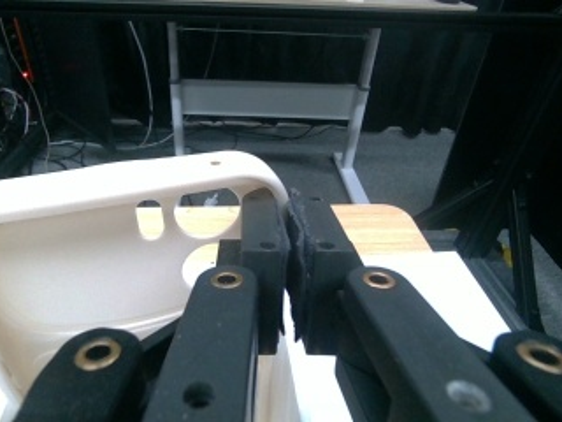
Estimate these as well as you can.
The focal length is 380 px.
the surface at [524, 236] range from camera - 1138 mm.
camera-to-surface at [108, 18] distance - 829 mm.
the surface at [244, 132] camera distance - 2043 mm.
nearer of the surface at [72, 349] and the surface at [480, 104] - The surface at [72, 349].
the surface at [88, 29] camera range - 1328 mm.
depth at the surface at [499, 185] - 1141 mm.
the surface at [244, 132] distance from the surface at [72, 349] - 2042 mm.
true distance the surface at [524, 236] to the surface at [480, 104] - 395 mm.
